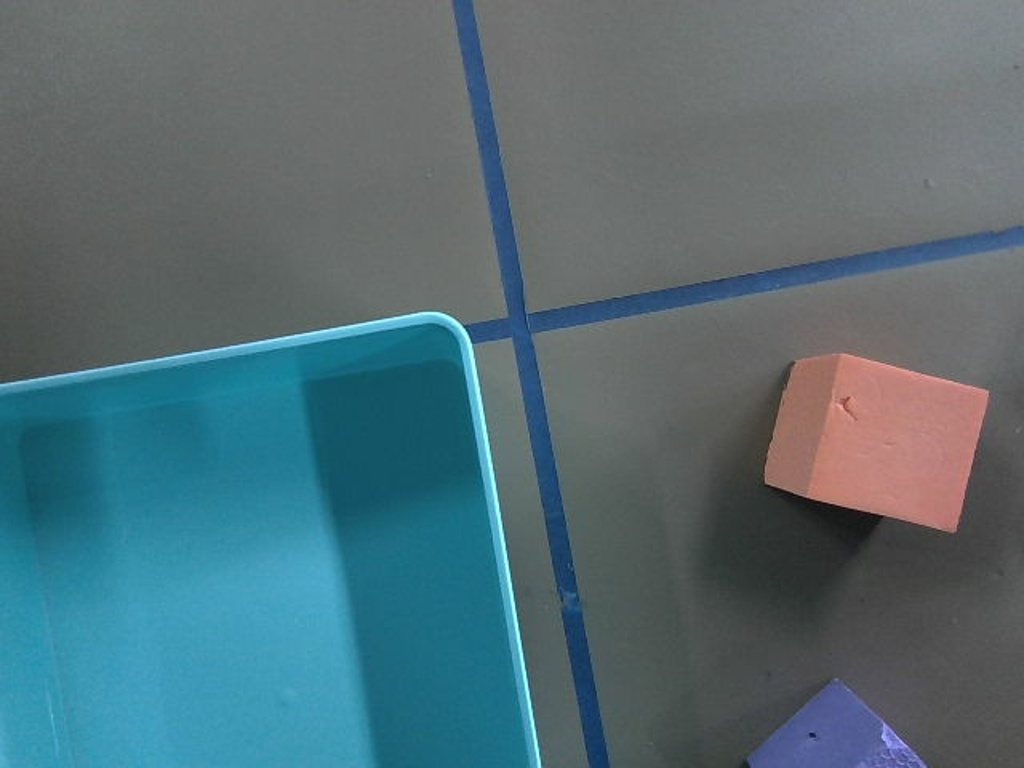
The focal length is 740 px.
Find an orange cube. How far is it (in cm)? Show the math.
Location: (872, 436)
Edges: (858, 509), (893, 367)
Apparent size = √((893 − 858)² + (509 − 367)²) = 146 px
Actual size ≈ 6.0 cm
Depth = focal length × actual size ÷ apparent size = 740 × 6.0 ÷ 146 = 30.4 cm
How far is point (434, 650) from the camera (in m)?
0.358
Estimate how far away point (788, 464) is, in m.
0.331
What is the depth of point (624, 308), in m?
0.360
